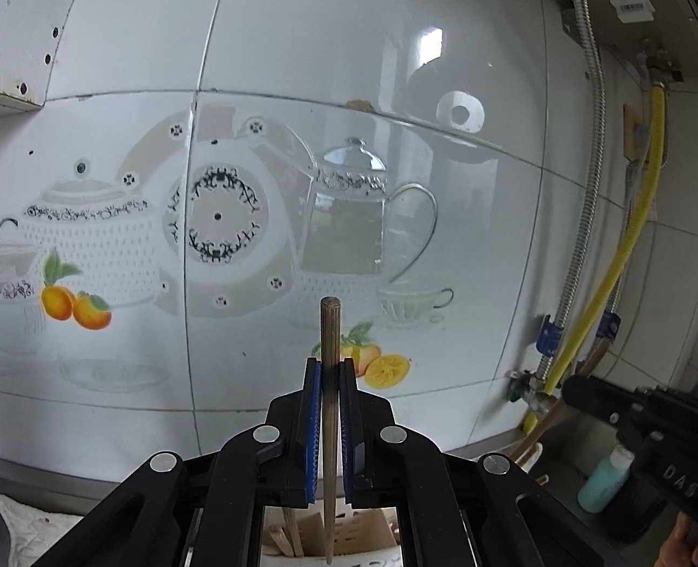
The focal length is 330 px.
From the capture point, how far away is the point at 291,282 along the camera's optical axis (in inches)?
9.68

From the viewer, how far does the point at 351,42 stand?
0.665 ft

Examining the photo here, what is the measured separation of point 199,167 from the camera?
0.20 m

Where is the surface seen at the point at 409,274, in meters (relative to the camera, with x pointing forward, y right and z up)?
(0.280, 0.051, 0.007)

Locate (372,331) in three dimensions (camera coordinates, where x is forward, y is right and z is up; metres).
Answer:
(0.284, 0.020, -0.041)

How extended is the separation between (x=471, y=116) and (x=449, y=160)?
0.162 ft

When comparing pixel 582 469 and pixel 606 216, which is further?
pixel 582 469

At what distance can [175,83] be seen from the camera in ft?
0.56

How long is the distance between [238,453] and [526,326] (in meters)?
0.38

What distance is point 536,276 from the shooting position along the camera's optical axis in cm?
34.2

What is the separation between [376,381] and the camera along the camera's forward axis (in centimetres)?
30.4

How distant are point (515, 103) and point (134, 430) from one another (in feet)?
1.56

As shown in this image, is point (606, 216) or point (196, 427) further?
point (606, 216)

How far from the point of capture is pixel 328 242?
0.25 meters

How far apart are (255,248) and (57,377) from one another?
0.21 meters

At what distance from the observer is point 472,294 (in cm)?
31.3

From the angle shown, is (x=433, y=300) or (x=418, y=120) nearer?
(x=418, y=120)

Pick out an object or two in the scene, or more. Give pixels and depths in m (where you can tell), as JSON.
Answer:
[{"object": "brown wooden chopstick", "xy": [329, 421], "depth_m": 0.120}, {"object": "teal bottle", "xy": [606, 481]}]
